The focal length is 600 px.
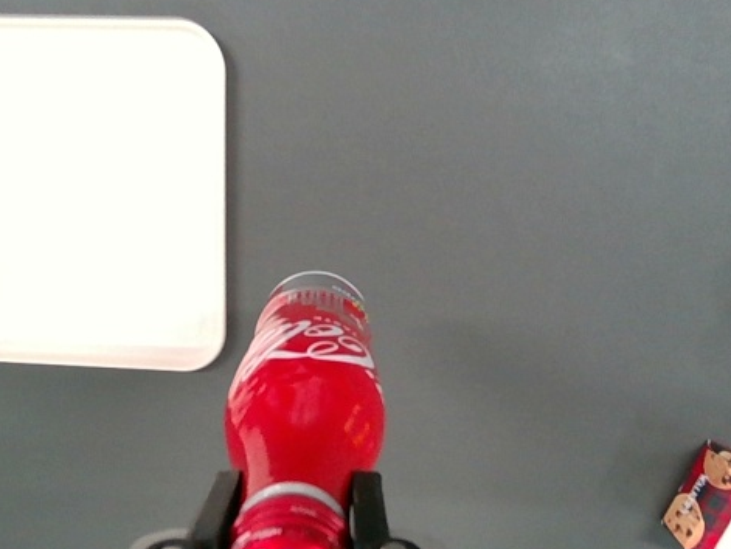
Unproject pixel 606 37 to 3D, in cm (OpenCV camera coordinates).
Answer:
(17.5, -17.3, 45.5)

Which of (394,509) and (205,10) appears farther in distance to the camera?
(394,509)

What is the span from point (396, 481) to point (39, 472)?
31.0 cm

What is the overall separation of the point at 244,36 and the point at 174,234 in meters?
0.160

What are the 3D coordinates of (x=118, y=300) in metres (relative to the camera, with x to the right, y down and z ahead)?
(-0.201, 0.021, 0.473)

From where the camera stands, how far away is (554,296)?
48.1cm

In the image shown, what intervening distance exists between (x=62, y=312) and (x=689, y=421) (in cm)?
52.0

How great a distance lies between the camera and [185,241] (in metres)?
0.468

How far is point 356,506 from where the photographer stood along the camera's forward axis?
0.126 meters

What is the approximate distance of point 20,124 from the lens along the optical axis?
17.84 inches

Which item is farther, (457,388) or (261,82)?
(457,388)

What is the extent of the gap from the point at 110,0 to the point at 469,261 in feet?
1.106

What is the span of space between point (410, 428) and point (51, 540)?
335mm

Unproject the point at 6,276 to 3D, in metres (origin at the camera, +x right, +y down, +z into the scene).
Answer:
(-0.293, 0.002, 0.469)

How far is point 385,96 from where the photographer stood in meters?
0.458

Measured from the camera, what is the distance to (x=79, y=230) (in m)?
0.465

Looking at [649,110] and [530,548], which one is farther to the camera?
[530,548]

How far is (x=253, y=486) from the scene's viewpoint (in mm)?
144

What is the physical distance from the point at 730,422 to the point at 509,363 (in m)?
0.187

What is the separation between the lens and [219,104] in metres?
0.453

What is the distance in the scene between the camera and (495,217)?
47.1 centimetres
